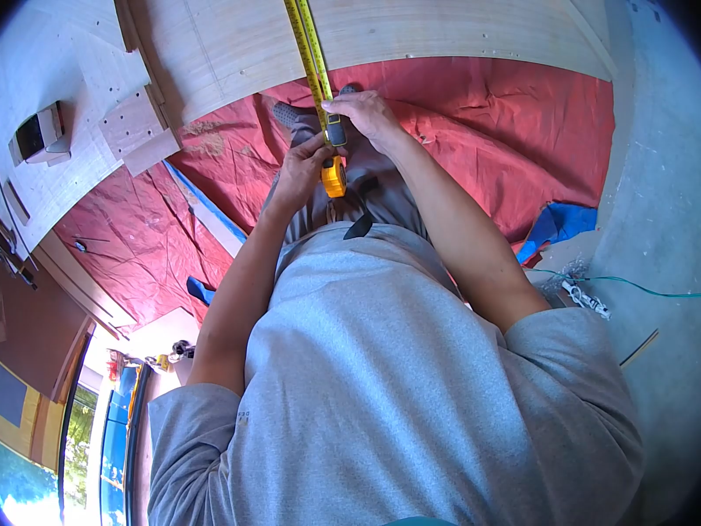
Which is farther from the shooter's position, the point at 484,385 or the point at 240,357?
the point at 240,357

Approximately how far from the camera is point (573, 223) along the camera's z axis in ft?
5.675

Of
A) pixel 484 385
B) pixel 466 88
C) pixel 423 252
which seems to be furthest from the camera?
pixel 466 88

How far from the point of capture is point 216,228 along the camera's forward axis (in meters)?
1.456

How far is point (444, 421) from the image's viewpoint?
0.162 metres

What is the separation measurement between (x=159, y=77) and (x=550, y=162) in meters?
1.938

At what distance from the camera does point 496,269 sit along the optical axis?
12.47 inches

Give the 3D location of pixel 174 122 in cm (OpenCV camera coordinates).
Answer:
(-31.8, -26.2, 36.8)

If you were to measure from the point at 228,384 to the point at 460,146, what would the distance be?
4.764 ft

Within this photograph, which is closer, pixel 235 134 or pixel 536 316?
pixel 536 316

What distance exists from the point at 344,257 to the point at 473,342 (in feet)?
0.650

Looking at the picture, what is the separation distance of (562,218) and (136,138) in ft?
8.392

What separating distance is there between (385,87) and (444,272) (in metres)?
1.015

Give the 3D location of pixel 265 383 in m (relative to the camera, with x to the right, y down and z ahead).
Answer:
(-0.076, 0.109, 0.218)

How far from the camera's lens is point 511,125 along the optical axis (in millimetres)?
1149

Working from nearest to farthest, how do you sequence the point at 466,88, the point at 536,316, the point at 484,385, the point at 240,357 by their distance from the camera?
the point at 484,385
the point at 536,316
the point at 240,357
the point at 466,88

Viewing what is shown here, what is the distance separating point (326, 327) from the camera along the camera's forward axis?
260 mm

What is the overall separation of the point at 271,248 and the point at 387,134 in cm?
24.9

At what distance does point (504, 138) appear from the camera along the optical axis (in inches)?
48.12

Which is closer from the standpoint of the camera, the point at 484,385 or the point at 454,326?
the point at 484,385

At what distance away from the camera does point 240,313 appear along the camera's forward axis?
352mm

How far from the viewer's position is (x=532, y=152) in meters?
1.269

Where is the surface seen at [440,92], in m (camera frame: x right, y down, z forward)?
(0.424, -0.796, 1.026)
